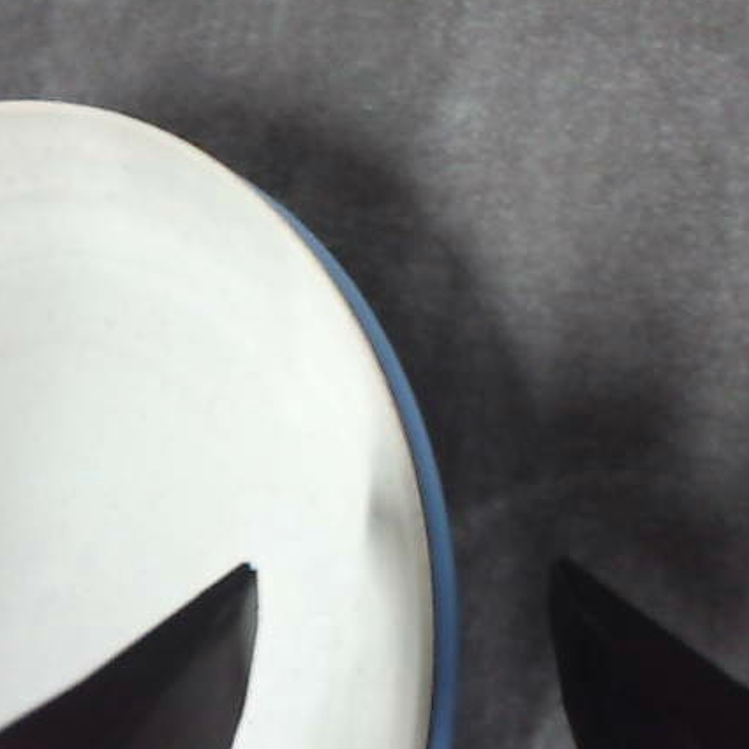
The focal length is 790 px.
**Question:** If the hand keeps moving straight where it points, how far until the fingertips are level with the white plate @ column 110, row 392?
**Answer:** 6.0 cm

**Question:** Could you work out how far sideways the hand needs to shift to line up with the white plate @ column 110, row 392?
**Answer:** left: 6.5 cm

